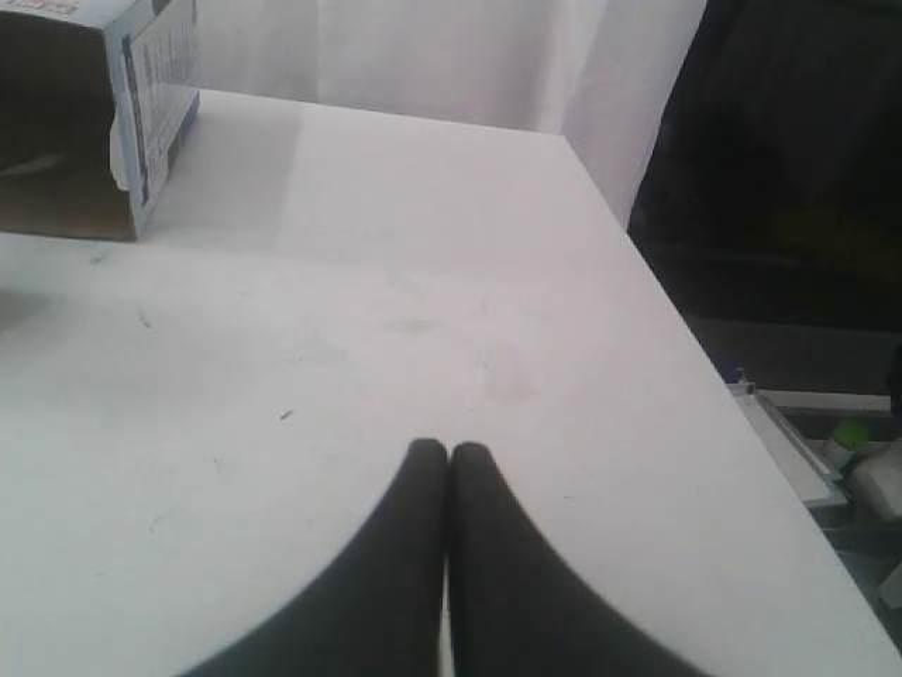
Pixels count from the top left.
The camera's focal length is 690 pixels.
does the box at pixel column 99, row 74 fall within 50 centimeters of gripper tips
(A) No
(B) Yes
B

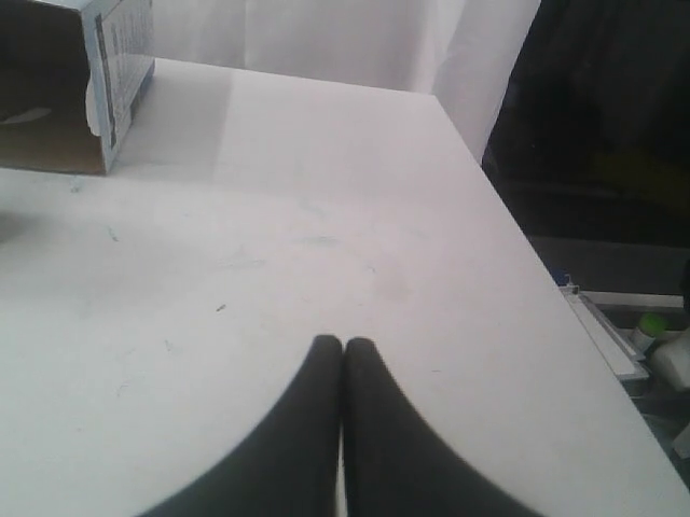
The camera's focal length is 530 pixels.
does the box at pixel column 76, row 56 fall within 70 centimeters of gripper tips
(A) Yes
(B) No
A

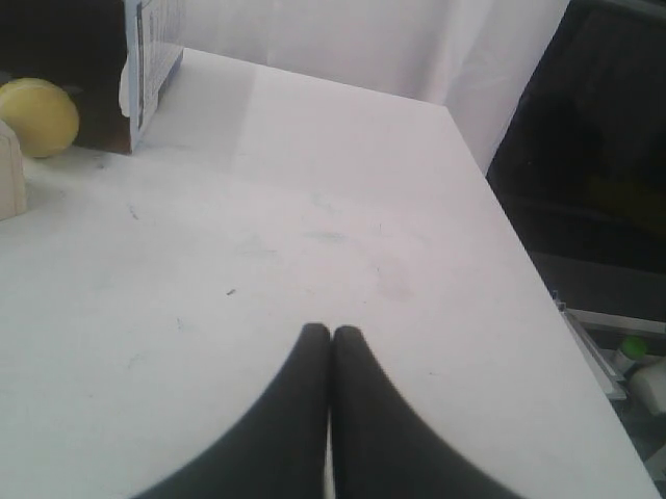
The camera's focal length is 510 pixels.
does the ball at pixel column 37, row 109 fall within 80 centimeters of gripper tips
(A) No
(B) Yes
B

